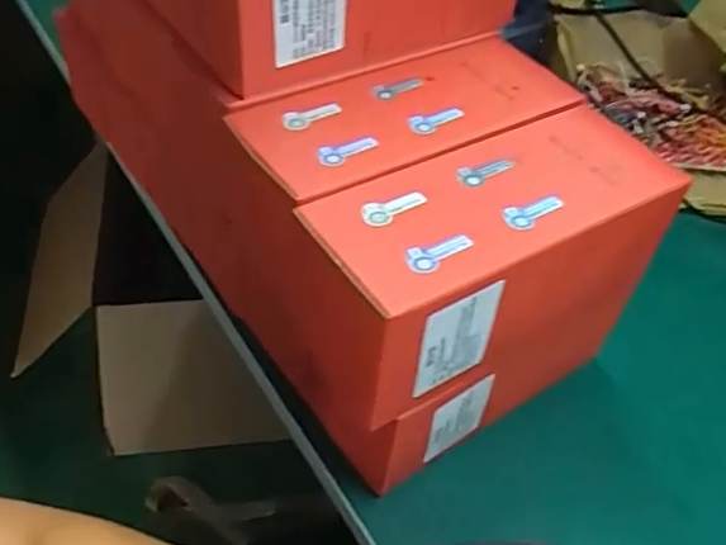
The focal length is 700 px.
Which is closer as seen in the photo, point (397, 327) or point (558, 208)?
point (397, 327)

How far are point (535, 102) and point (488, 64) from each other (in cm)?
4.0

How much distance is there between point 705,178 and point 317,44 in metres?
0.389

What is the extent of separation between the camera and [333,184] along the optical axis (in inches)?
12.58

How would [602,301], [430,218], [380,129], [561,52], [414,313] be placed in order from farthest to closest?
[561,52], [602,301], [380,129], [430,218], [414,313]

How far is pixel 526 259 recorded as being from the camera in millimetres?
298

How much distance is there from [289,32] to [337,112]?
0.146 feet

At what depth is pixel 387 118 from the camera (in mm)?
355

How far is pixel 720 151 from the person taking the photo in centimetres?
61.4

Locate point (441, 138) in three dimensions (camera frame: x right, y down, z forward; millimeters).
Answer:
(39, -66, 350)

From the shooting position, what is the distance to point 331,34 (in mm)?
359

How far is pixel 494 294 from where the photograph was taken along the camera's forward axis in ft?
0.994

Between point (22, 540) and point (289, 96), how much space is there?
0.235 metres

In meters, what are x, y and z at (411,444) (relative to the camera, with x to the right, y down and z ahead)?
(0.025, 0.088, 0.363)

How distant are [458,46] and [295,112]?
0.116 meters

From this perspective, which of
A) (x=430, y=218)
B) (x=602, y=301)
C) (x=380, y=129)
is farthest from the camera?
(x=602, y=301)

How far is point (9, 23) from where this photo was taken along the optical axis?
4.374 ft

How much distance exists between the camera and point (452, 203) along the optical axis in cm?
31.6

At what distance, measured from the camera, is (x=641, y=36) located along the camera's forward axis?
64.8cm

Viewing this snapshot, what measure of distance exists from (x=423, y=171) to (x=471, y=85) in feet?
0.249

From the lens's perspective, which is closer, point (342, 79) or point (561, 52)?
point (342, 79)

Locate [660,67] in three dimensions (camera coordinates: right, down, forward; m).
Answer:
(0.285, -0.195, 0.674)

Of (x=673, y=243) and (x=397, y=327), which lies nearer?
(x=397, y=327)
